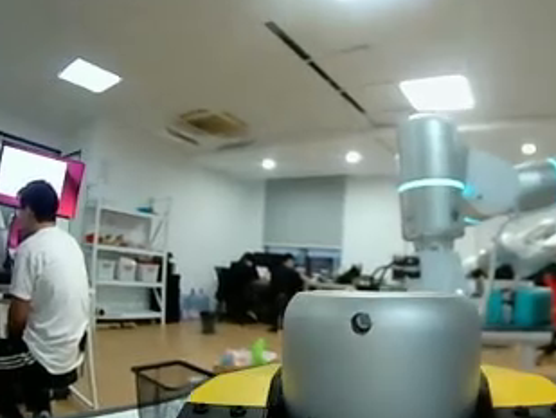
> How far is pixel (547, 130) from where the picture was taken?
3.30 meters
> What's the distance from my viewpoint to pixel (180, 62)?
3.21 meters
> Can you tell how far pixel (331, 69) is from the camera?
3.12 meters
